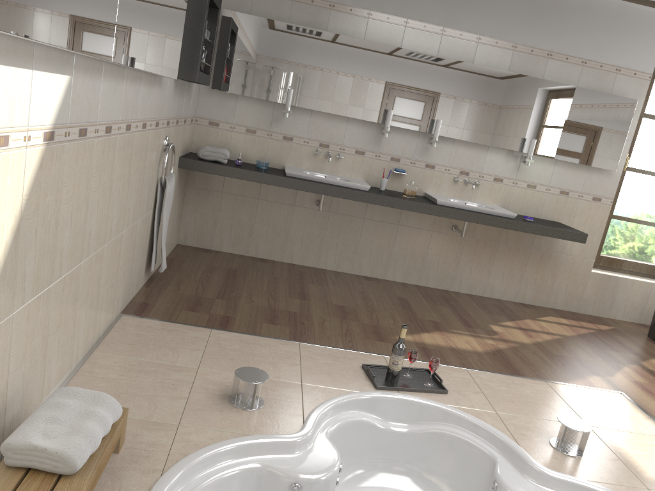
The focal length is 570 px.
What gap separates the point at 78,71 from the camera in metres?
1.91

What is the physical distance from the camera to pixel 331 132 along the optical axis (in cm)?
465

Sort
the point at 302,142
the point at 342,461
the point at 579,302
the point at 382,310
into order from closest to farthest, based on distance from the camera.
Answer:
the point at 342,461, the point at 382,310, the point at 302,142, the point at 579,302

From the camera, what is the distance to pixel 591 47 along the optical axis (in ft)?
15.2

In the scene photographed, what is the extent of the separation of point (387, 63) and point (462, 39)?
65cm

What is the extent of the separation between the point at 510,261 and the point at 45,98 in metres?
4.18

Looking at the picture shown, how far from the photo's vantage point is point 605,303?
5173 mm

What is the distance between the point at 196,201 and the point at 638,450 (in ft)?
11.5

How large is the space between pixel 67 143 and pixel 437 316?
2990 millimetres

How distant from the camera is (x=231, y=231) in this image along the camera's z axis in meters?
4.78

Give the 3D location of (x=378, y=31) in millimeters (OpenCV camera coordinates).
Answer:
(408, -1695, 4494)

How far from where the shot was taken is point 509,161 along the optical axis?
4.81 meters

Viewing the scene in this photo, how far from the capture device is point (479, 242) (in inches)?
195

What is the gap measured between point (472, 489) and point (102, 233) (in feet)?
6.75

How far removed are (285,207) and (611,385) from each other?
2.73 meters

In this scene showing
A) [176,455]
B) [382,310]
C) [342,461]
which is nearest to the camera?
[176,455]

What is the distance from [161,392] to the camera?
95.3 inches

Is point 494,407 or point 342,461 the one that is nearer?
point 342,461

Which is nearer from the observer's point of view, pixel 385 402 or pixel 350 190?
pixel 385 402

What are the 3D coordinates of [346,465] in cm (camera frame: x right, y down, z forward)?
(9, 105, 269)

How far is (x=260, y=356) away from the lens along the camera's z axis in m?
2.96

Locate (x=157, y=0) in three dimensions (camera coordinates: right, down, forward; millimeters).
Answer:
(-731, -1052, 2440)

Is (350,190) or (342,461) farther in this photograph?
(350,190)
